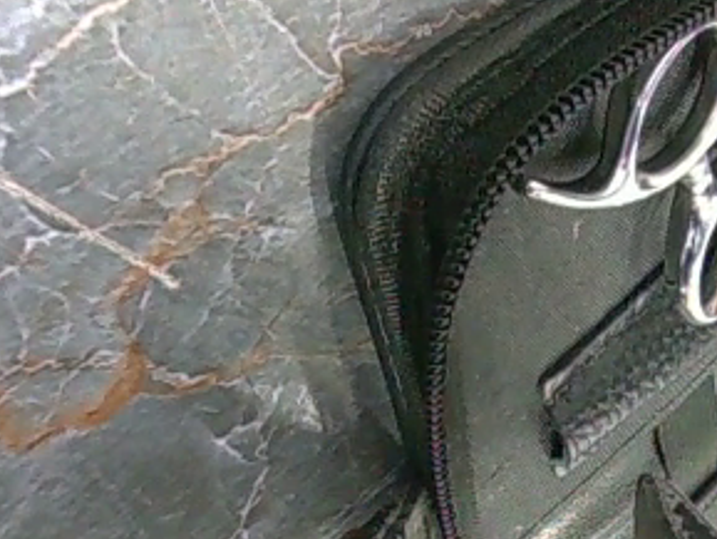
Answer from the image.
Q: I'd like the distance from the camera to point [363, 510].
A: Roughly 0.142 metres.
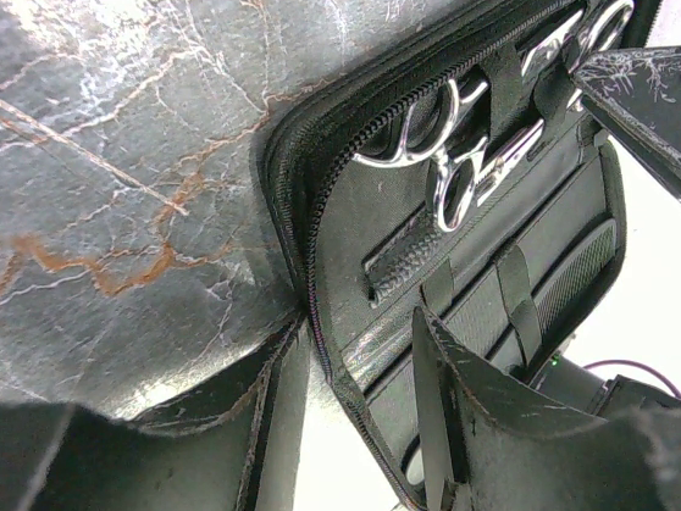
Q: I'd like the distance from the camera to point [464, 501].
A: Roughly 0.071 metres.
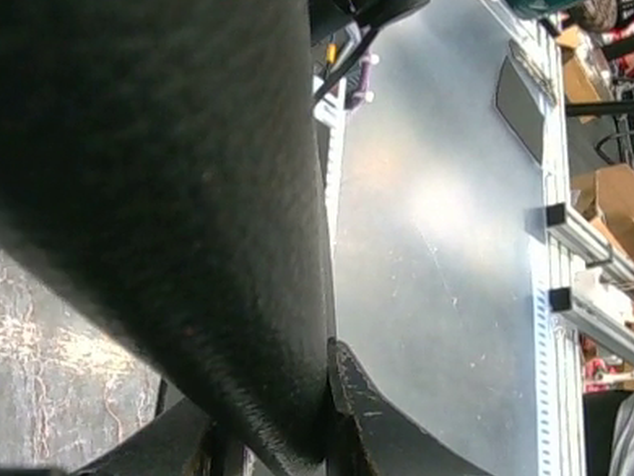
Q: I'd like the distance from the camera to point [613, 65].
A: Roughly 3.132 metres.
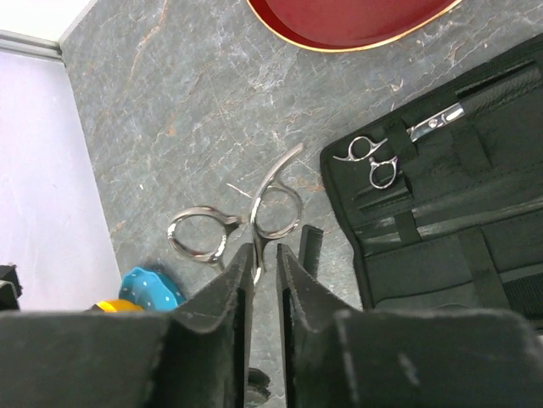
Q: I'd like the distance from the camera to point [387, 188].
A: Roughly 0.321 metres.
